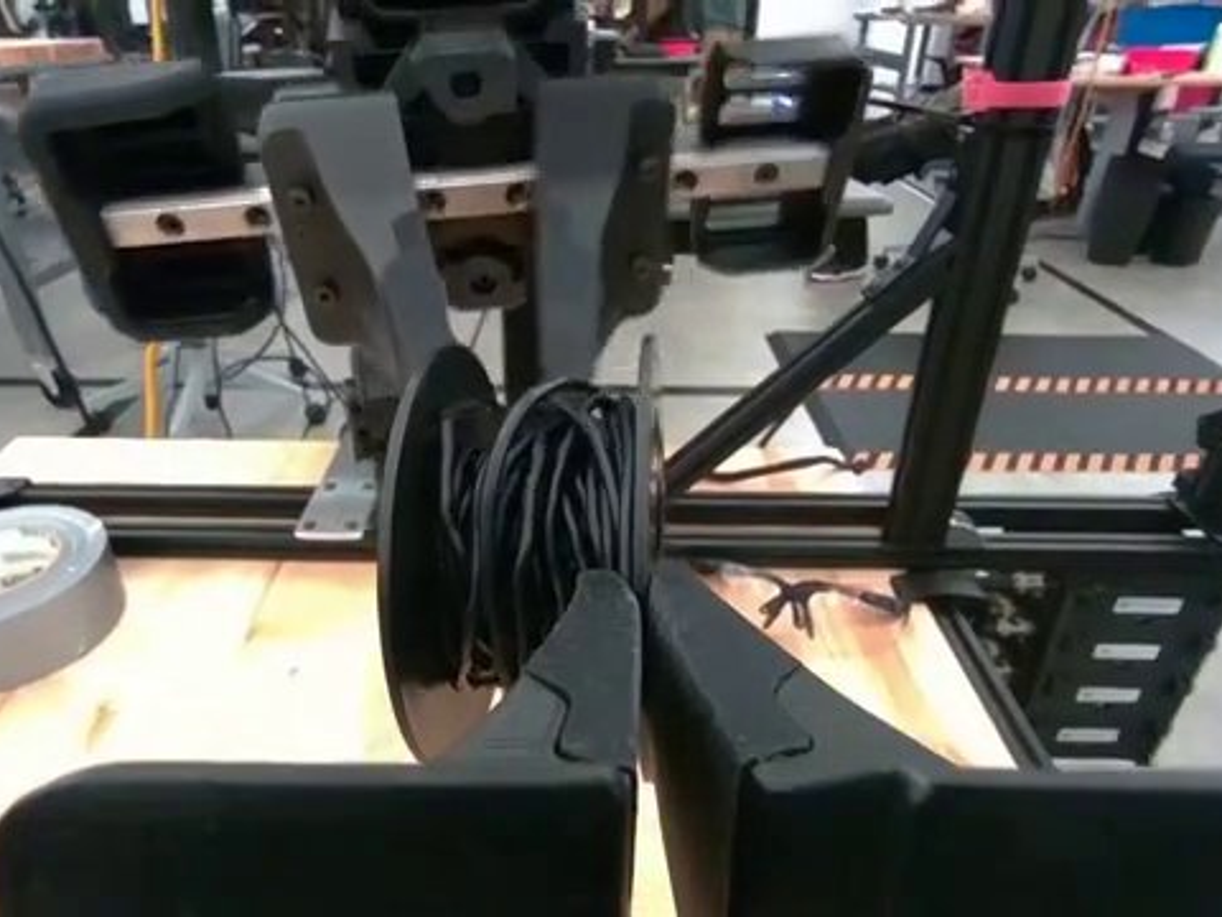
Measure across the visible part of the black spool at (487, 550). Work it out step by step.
Real size: about 4.3 cm
Edges: (381, 553), (658, 547)
Size in pixels = sqrt((658 - 381)^2 + (553 - 547)^2) = 277 px
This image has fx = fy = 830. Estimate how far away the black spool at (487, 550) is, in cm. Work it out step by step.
Depth = focal length * real size / size in pixels = 830 * 4.3 / 277 = 12.9 cm
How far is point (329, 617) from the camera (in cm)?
57.3
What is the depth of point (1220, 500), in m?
0.618
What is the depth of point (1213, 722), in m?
1.514
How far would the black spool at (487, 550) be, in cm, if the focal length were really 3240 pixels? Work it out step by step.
Depth = focal length * real size / size in pixels = 3240 * 4.3 / 277 = 50.3 cm
